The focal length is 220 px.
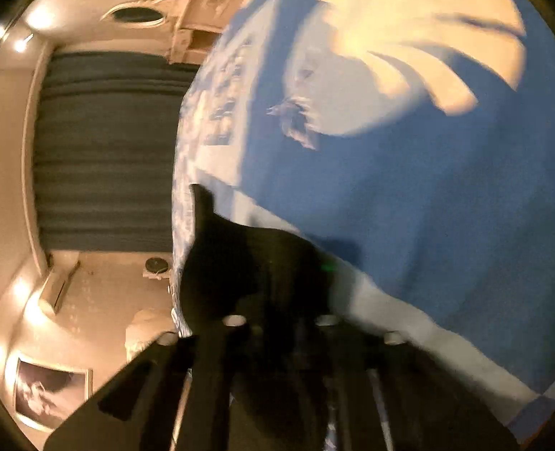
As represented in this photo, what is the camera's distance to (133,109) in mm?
2097

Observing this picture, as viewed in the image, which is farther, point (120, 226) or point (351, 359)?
point (120, 226)

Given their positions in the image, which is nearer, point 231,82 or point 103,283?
point 231,82

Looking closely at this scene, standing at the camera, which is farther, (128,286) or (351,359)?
(128,286)

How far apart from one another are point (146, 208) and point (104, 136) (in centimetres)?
119.9

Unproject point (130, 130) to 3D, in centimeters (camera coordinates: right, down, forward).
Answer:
(-189.2, -119.9, 218.8)

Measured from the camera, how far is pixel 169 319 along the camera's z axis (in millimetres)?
1791

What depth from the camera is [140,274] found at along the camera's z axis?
8.968 feet

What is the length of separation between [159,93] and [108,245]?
2.262m

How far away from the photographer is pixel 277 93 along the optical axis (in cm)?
12.7

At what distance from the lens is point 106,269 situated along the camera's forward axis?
263.2 centimetres

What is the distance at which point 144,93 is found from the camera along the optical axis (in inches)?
81.79

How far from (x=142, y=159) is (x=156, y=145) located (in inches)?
10.28

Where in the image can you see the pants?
(244, 262)

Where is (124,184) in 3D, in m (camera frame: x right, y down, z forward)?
(-2.040, -0.530, 2.399)

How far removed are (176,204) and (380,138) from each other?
1.038 m

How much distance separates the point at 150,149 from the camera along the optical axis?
2407 millimetres

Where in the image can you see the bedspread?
(424, 205)

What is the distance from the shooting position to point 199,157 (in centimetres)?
35.5
